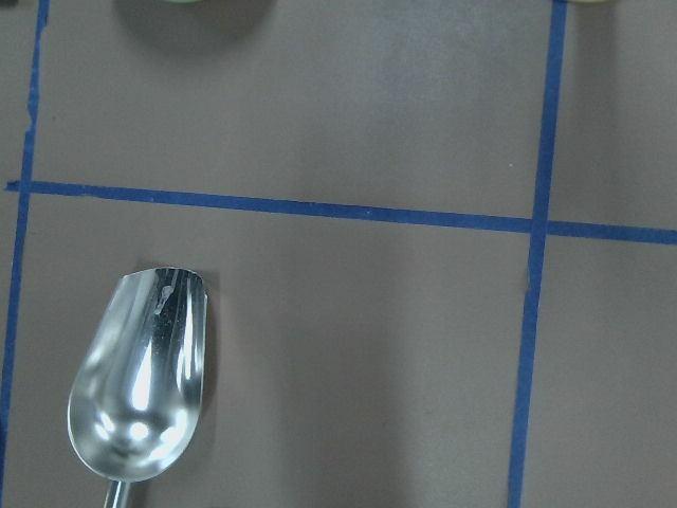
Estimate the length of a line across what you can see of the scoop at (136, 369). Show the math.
True span ≈ 15.1 cm
Edge pixels: (130, 485), (142, 270)
Apparent span = √((142 - 130)² + (485 - 270)²) = 215 px
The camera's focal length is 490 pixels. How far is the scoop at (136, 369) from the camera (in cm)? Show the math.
Depth = focal length · true span / apparent span = 490 · 15.1 / 215 = 34.4 cm
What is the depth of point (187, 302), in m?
0.366
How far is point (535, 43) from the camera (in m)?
0.339
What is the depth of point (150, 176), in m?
0.382
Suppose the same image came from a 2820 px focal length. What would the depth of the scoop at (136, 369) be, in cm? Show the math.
Depth = focal length · true span / apparent span = 2820 · 15.1 / 215 = 198.1 cm
